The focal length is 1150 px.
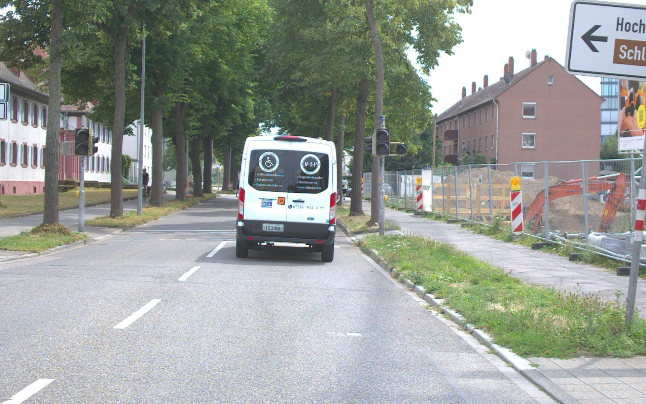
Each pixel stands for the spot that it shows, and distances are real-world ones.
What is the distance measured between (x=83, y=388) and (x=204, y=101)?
55.6 metres

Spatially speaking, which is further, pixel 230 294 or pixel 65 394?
pixel 230 294

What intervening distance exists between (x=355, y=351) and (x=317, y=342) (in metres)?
0.62

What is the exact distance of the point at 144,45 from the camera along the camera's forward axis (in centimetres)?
4348

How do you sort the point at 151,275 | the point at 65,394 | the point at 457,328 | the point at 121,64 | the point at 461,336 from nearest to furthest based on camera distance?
the point at 65,394
the point at 461,336
the point at 457,328
the point at 151,275
the point at 121,64

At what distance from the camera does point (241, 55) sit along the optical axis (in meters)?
59.9

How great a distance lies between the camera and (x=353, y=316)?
13983 mm

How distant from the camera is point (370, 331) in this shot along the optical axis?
12.5 meters

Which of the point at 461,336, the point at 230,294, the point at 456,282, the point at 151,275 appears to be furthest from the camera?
the point at 151,275

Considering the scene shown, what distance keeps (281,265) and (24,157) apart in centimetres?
5790

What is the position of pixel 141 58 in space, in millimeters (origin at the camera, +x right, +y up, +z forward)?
(-6787, 5235, 43533)

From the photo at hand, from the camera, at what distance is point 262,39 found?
63.7 m

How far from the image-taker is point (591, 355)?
413 inches

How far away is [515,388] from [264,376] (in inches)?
78.6

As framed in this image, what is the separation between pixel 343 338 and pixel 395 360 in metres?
1.52

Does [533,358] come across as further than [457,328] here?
No

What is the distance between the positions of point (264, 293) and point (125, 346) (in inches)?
231

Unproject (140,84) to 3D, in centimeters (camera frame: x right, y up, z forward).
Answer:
(-684, 428, 4374)

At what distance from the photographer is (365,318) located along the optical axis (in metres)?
13.8

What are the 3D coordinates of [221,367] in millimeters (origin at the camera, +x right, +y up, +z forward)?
(-826, -1394, 9572)

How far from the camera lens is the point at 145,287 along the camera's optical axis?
16646mm

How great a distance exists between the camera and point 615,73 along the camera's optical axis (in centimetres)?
1081

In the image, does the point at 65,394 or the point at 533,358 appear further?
the point at 533,358
